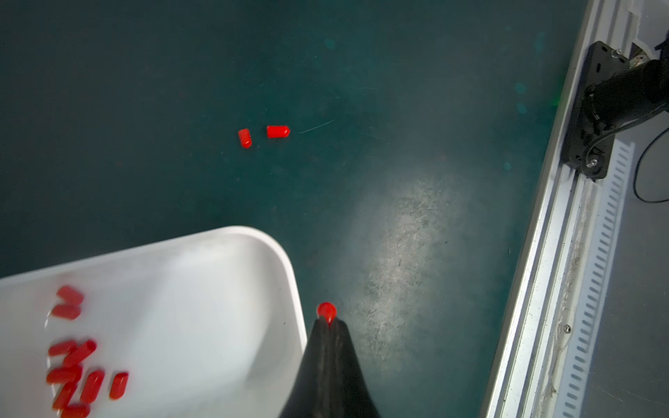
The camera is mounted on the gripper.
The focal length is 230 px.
Find the distance between the surface at (466, 38) and the camera. A rough figure will do. Write numbers in words.

thirty-three centimetres

What is the true 3D distance from the surface at (496, 326) to the surface at (465, 73)? A rough figure will do. Write numbers in words.

thirty-two centimetres

Report the depth value at the surface at (496, 326). A rough figure will do. Write numbers in words.

thirty centimetres

